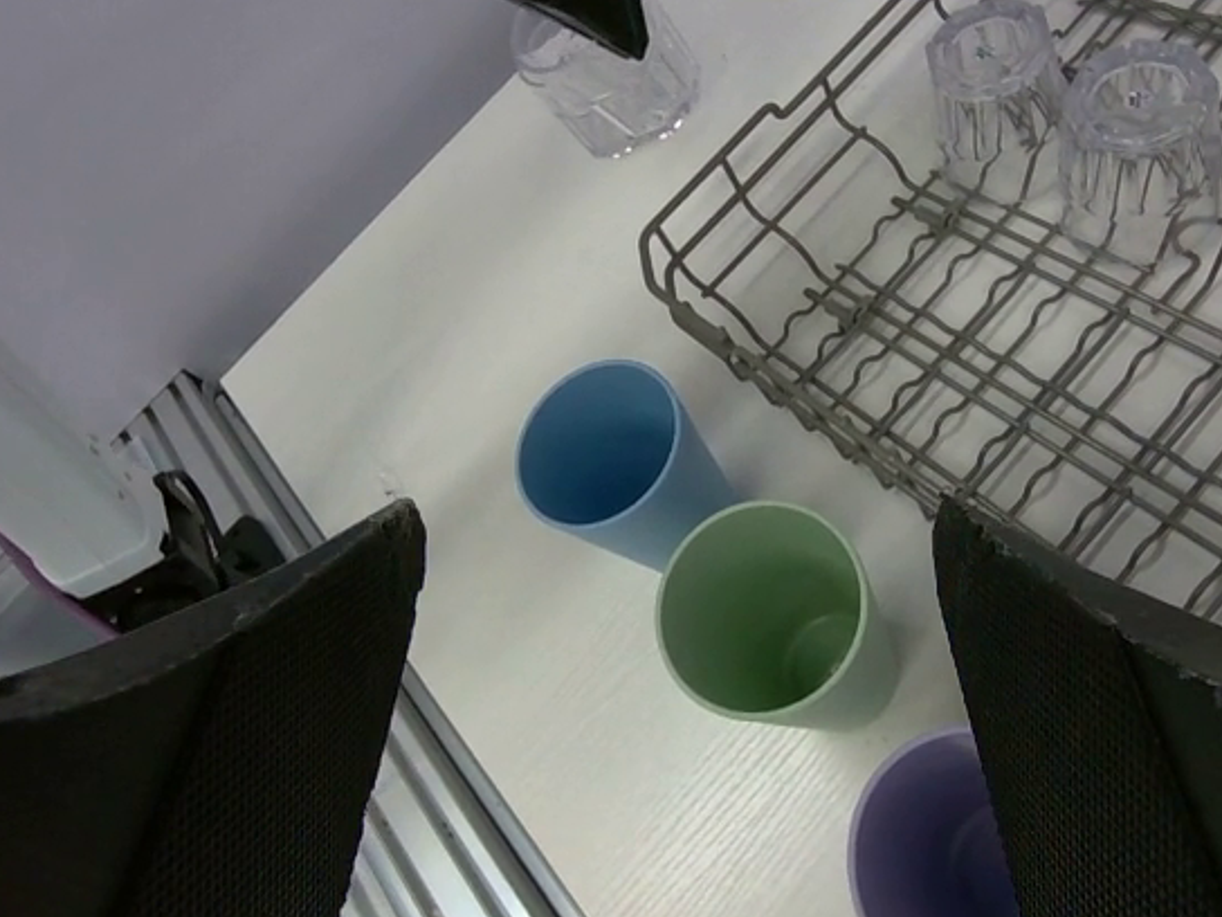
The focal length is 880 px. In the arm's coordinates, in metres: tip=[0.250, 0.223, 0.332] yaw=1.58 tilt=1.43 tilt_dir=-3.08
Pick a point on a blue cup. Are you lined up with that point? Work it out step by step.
Blue cup: pixel (616, 470)
Spot straight below the gripper: (943, 779)
Gap right in the image ≈ -0.140 m
Gap up in the image ≈ 0.157 m
Image right, in the arm's axes = (cos(yaw), sin(yaw)) = (cos(1.58), sin(1.58)) = (-0.009, 1.000)
Image up, in the arm's axes = (-sin(yaw), cos(yaw)) = (-1.000, -0.009)
Move = gap right × image right + gap up × image up = -0.140 × (-0.009, 1.000) + 0.157 × (-1.000, -0.009) = (-0.156, -0.141) m
New position = tip + move = (0.250, 0.223) + (-0.156, -0.141) = (0.094, 0.082) m
Length of the move = √((-0.156)² + (-0.141)²) = 0.210 m
Lined up (within 0.02 m)? 0.210 ≥ 0.02, so no
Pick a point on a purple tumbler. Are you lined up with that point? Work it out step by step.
Purple tumbler: pixel (926, 852)
Spot straight below the gripper: (943, 779)
Gap right in the image ≈ -0.005 m
Gap up in the image ≈ -0.033 m
Image right, in the arm's axes = (cos(yaw), sin(yaw)) = (cos(1.58), sin(1.58)) = (-0.009, 1.000)
Image up, in the arm's axes = (-sin(yaw), cos(yaw)) = (-1.000, -0.009)
Move = gap right × image right + gap up × image up = -0.005 × (-0.009, 1.000) + (-0.033) × (-1.000, -0.009) = (0.033, -0.005) m
New position = tip + move = (0.250, 0.223) + (0.033, -0.005) = (0.283, 0.218) m
Length of the move = √(0.033² + (-0.005)²) = 0.033 m
Lined up (within 0.02 m)? 0.033 ≥ 0.02, so no
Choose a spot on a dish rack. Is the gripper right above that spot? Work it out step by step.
Dish rack: pixel (1187, 421)
Spot straight below the gripper: (943, 779)
Gap right in the image ≈ 0.143 m
Gap up in the image ≈ 0.151 m
Image right, in the arm's axes = (cos(yaw), sin(yaw)) = (cos(1.58), sin(1.58)) = (-0.009, 1.000)
Image up, in the arm's axes = (-sin(yaw), cos(yaw)) = (-1.000, -0.009)
Move = gap right × image right + gap up × image up = 0.143 × (-0.009, 1.000) + 0.151 × (-1.000, -0.009) = (-0.152, 0.142) m
New position = tip + move = (0.250, 0.223) + (-0.152, 0.142) = (0.098, 0.365) m
Length of the move = √((-0.152)² + 0.142²) = 0.208 m
Lined up (within 0.02 m)? 0.208 ≥ 0.02, so no
